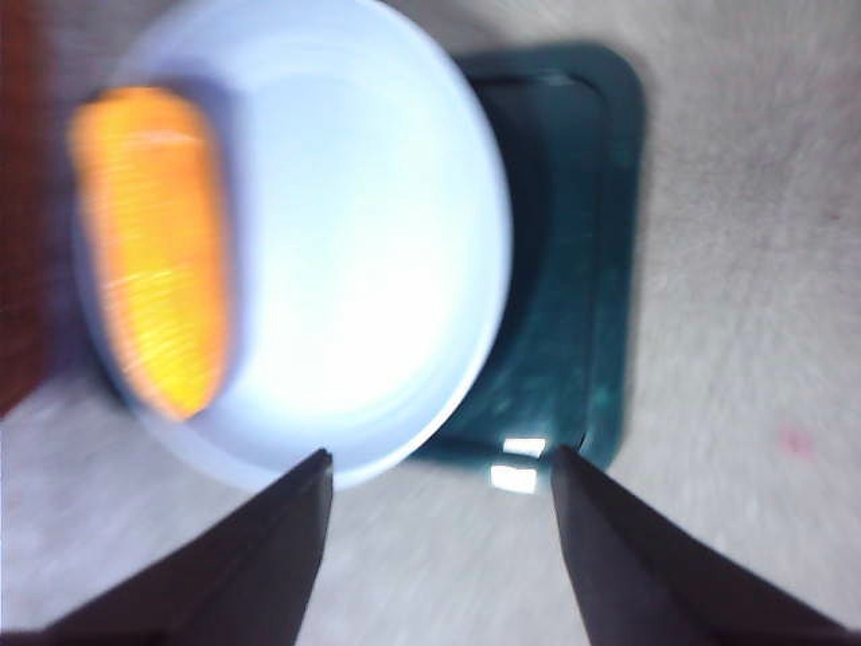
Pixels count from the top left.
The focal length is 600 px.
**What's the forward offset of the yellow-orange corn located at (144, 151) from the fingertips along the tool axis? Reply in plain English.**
The axial distance from the jaws to the yellow-orange corn located at (144, 151) is 5.6 in.

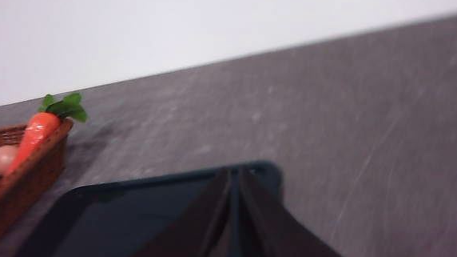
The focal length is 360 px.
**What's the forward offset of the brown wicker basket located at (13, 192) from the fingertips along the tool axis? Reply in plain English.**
The axial distance from the jaws to the brown wicker basket located at (13, 192) is 9.0 in.

